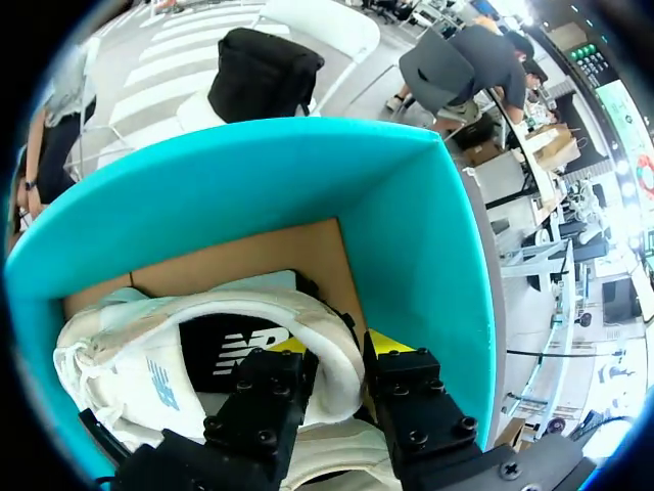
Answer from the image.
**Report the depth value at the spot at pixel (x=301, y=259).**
19.0 cm

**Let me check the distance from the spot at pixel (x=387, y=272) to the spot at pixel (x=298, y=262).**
7.9 cm

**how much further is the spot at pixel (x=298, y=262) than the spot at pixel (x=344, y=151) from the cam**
10.6 cm

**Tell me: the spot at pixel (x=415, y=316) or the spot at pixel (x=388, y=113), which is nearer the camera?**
the spot at pixel (x=415, y=316)

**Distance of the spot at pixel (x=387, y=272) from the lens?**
15.6 cm

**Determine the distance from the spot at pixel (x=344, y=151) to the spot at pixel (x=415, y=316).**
11.3 cm

